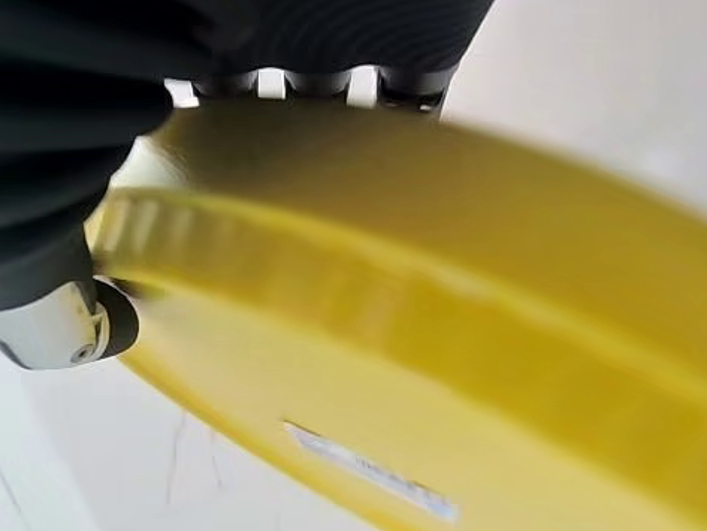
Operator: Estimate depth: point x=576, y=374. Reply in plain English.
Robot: 8.4 cm, roughly.
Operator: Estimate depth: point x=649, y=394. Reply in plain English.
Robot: 9.9 cm, roughly.
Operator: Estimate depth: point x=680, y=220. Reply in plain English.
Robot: 9.0 cm, roughly.
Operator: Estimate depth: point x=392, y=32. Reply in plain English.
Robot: 8.8 cm, roughly.
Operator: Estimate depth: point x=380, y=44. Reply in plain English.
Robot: 9.2 cm, roughly.
